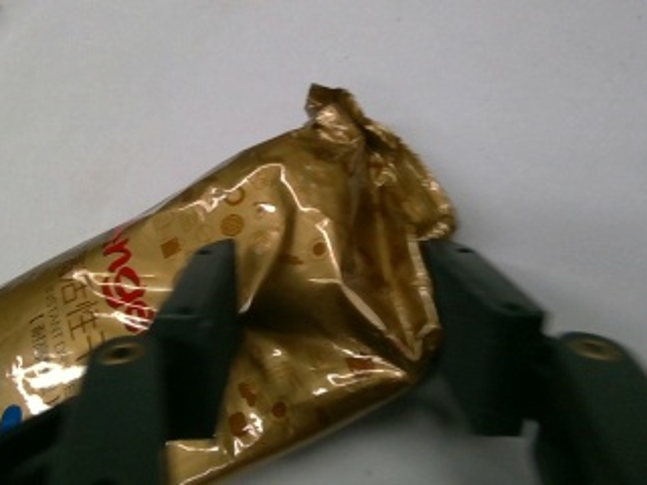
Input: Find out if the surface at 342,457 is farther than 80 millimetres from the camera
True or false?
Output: true
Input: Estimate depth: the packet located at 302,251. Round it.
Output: 9 centimetres
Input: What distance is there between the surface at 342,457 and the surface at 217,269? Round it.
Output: 6 centimetres
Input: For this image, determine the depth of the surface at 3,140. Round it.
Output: 22 centimetres
